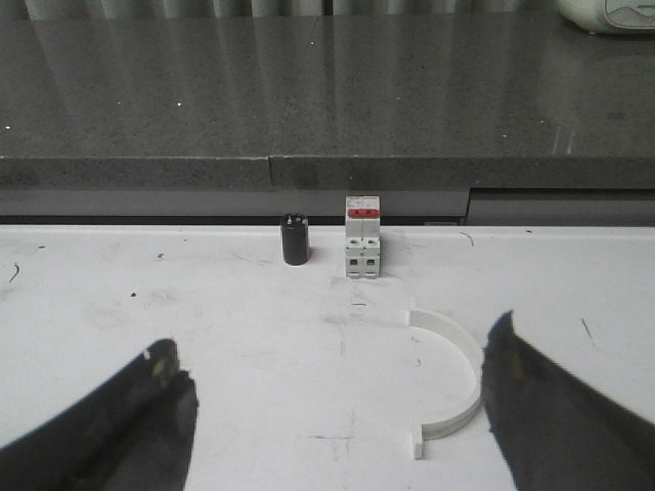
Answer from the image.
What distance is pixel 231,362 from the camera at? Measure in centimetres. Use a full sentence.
Pixel 231,362 is at a depth of 44.9 cm.
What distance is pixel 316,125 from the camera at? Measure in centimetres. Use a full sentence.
Pixel 316,125 is at a depth of 61.7 cm.
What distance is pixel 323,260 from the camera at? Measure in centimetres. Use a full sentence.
Pixel 323,260 is at a depth of 55.9 cm.
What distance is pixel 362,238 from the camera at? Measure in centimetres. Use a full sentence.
Pixel 362,238 is at a depth of 51.4 cm.
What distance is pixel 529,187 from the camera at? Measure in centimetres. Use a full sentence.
Pixel 529,187 is at a depth of 55.3 cm.
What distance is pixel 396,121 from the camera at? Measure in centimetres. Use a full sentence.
Pixel 396,121 is at a depth of 62.0 cm.
